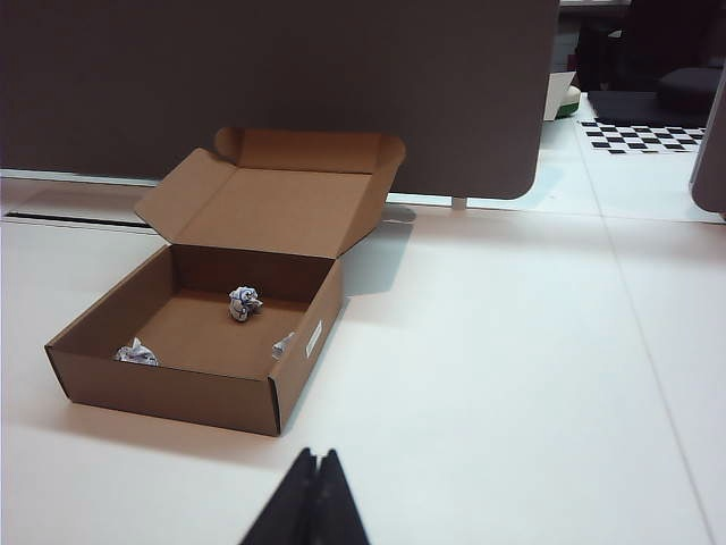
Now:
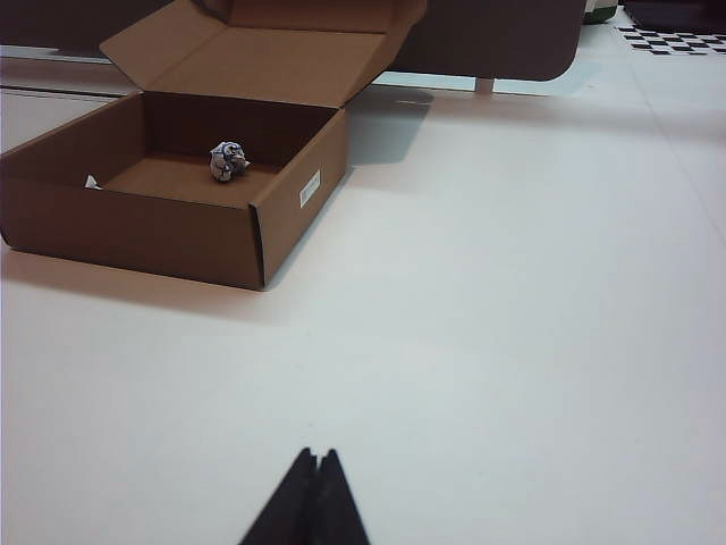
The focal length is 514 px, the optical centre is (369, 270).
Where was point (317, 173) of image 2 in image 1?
[319, 323]
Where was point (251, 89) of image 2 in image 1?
[261, 239]
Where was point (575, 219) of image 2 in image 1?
[534, 349]
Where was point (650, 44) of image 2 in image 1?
[608, 142]
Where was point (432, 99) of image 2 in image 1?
[415, 217]
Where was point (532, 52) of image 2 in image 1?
[498, 177]
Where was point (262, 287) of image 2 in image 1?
[279, 434]
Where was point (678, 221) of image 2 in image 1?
[619, 348]
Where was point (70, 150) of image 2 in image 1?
[116, 309]
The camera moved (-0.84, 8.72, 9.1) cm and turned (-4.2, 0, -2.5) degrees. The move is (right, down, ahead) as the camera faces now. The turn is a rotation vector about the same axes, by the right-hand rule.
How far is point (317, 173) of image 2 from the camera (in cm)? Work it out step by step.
Match in image 1: (319, 323)
Lens distortion: small
Corrected for the turn = (319, 323) rotated by (4.2, 0, 2.5) degrees = (318, 283)
Parallax in y = 283 - 173 = 110 px
Pixels from centre = 283 - 270 = 13 px
Depth = (focal length × move down - pixels from centre × move ahead) / parallax = (514 × 8.72 - 13 × 9.1) / 110 = (4482.08 - 118.3) / 110 = 4363.78 / 110 = 39.7 cm
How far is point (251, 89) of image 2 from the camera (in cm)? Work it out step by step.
Match in image 1: (261, 239)
Lens distortion: small
Corrected for the turn = (261, 239) rotated by (4.2, 0, 2.5) degrees = (262, 196)
Parallax in y = 196 - 89 = 107 px
Pixels from centre = 196 - 270 = -74 px
Depth = (focal length × move down - pixels from centre × move ahead) / parallax = (514 × 8.72 - (-74) × 9.1) / 107 = (4482.08 - (-673.4)) / 107 = 5155.48 / 107 = 48.2 cm
